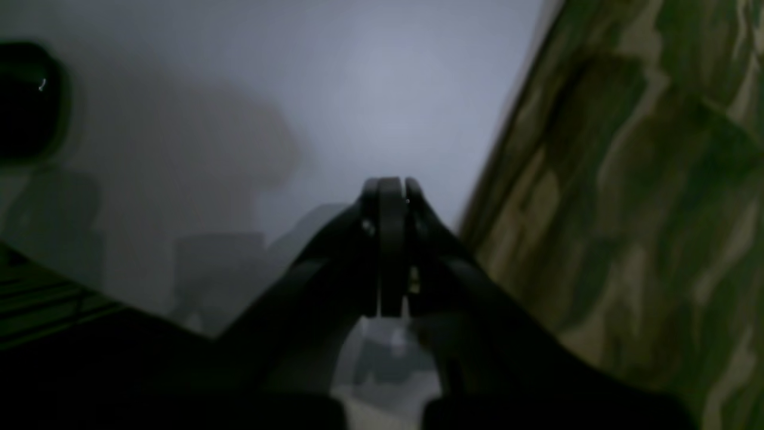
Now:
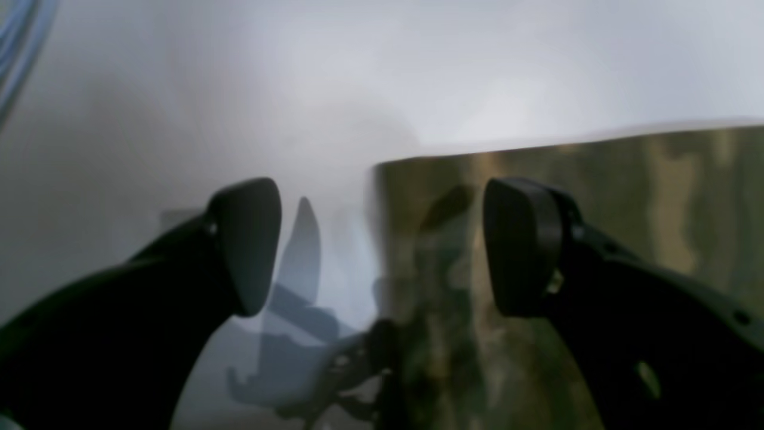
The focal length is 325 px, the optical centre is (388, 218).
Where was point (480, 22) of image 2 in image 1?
out of view
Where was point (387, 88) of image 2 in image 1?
out of view
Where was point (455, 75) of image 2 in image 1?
out of view
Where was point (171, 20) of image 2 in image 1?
out of view
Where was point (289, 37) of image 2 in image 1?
out of view
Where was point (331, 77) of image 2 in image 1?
out of view
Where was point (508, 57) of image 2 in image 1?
out of view
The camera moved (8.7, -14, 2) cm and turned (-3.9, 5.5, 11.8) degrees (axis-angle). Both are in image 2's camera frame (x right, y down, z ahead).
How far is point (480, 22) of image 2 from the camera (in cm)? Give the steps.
Same point in image 1: out of view, so can't triangulate
Estimated depth ≈ 13.4 cm
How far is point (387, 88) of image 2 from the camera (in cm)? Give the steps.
Same point in image 1: out of view, so can't triangulate
Estimated depth ≈ 13.5 cm
